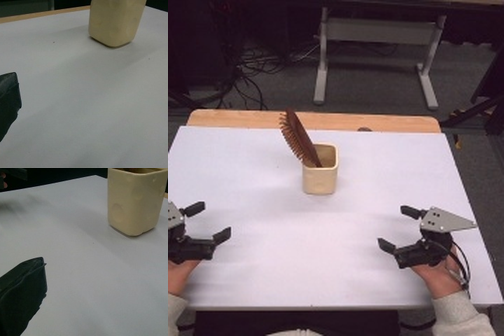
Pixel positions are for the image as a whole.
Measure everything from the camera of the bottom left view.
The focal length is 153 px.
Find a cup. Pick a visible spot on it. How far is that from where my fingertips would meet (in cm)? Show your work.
Where the fingertips would meet: pixel (118, 260), depth ~ 11.2 cm
Cup: pixel (137, 199), depth ~ 23.5 cm
Ahead = object depth - fingertip depth = 23.5 - 11.2 = 12.3 cm
Right of the fingertips ~ 3.9 cm
Down from the fingertips ~ -8.7 cm
Total distance = sqrt(ahead**2 + right**2 + down**2) = sqrt(12.3**2 + 3.9**2 + (-8.7)**2) = 15.6 cm
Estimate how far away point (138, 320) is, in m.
0.163
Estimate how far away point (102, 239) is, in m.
0.280
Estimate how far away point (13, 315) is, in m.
0.060
